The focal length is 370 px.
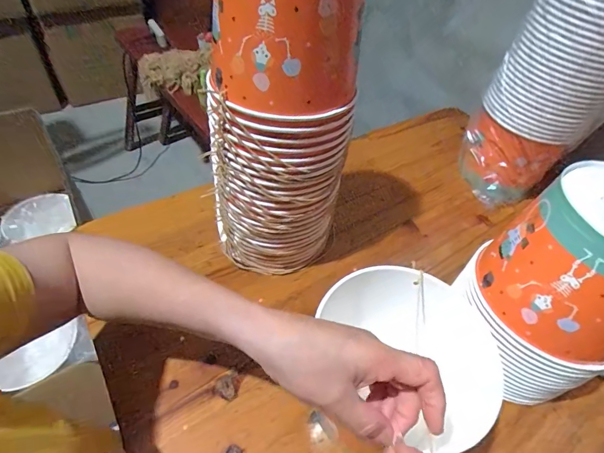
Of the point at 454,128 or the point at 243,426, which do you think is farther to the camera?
the point at 454,128

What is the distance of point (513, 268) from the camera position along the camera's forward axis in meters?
0.358

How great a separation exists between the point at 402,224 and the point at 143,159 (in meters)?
1.372

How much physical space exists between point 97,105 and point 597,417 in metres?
2.117

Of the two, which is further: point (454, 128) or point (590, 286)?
point (454, 128)

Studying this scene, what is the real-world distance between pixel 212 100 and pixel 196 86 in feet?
3.329

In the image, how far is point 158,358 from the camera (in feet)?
1.389

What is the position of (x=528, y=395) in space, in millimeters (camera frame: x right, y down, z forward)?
(249, 186, 404)

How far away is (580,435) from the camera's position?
0.414m

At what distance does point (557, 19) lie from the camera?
0.487 m

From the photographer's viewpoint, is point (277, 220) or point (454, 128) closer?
point (277, 220)

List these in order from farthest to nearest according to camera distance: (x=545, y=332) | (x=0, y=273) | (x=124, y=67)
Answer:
(x=124, y=67) → (x=545, y=332) → (x=0, y=273)

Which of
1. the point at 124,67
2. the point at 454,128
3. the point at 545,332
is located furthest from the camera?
the point at 124,67

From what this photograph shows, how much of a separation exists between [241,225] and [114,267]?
0.573 feet

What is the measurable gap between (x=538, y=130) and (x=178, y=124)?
1.501 meters

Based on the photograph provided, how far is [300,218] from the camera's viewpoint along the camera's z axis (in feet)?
1.466

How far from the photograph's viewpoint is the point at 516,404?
425mm

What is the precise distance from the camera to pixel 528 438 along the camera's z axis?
40.2 centimetres

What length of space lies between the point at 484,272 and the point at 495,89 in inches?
14.03

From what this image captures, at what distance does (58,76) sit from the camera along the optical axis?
5.489 feet

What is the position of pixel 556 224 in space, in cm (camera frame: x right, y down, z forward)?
(22.0, -0.2, 31.7)

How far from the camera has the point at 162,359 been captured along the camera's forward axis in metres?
0.422

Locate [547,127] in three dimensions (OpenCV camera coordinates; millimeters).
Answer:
(374, -151, 557)
